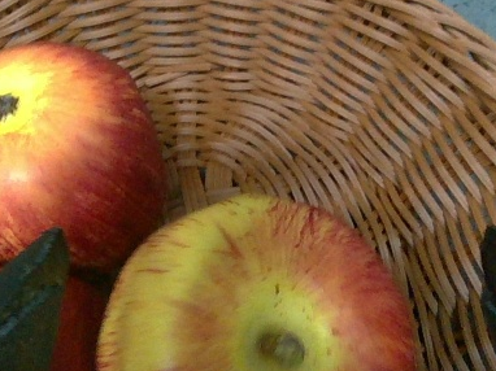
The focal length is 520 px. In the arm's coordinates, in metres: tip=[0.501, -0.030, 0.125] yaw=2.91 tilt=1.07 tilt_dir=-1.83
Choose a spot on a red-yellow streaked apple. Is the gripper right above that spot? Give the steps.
Red-yellow streaked apple: at (259, 328)
Going straight down, the gripper lands at: (251, 265)
Error right in the picture ≈ 0.002 m
Error up in the picture ≈ -0.013 m
Picture right, in the arm's axes = (cos(yaw), sin(yaw)) = (cos(2.91), sin(2.91)) = (-0.973, 0.230)
Picture up, in the arm's axes = (-sin(yaw), cos(yaw)) = (-0.230, -0.973)
Move = error right × picture right + error up × picture up = 0.002 × (-0.973, 0.230) + (-0.013) × (-0.230, -0.973) = (0.001, 0.013) m
Goal = tip + move = (0.501, -0.030) + (0.001, 0.013) = (0.502, -0.017) m
Distance to move = √(0.001² + 0.013²) = 0.013 m
Lined up (within 0.02 m)? 0.013 < 0.02, so yes
